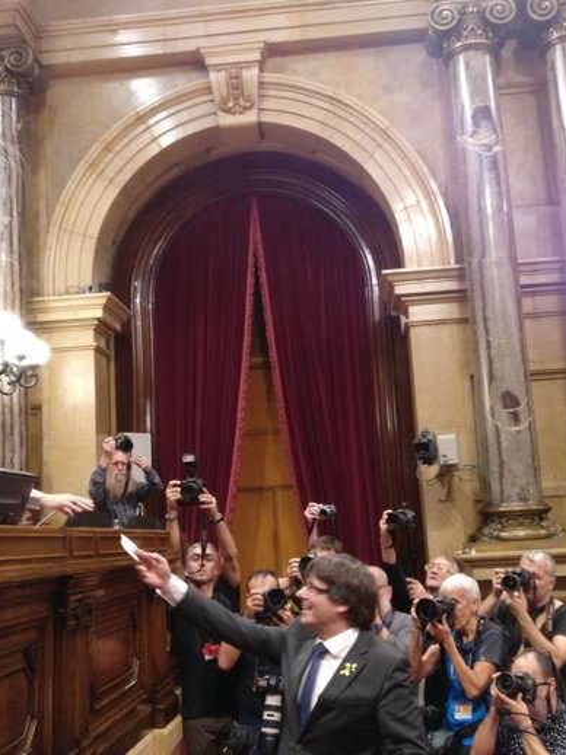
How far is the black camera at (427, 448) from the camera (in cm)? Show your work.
Edge pixels: (426, 429), (426, 465)
Real span ≈ 24.2 cm
Span in pixels = 465 - 429 = 36 px
Focal length ≈ 900 px
Distance from the camera = focal length × real span / span in pixels = 900 × 24.2 / 36 = 605.0 cm
